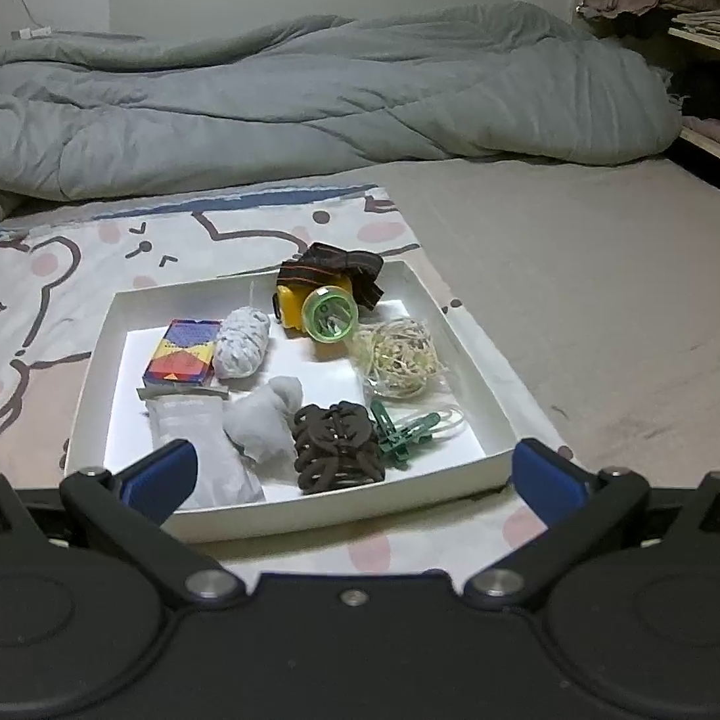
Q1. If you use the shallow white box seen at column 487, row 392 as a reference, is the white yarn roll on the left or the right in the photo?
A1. Left

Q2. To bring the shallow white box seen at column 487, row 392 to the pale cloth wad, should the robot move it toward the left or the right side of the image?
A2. Left

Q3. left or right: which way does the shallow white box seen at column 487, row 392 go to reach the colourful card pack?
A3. Left

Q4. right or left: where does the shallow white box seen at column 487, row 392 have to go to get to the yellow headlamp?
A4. Left

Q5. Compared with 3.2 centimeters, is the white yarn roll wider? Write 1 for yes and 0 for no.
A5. 1

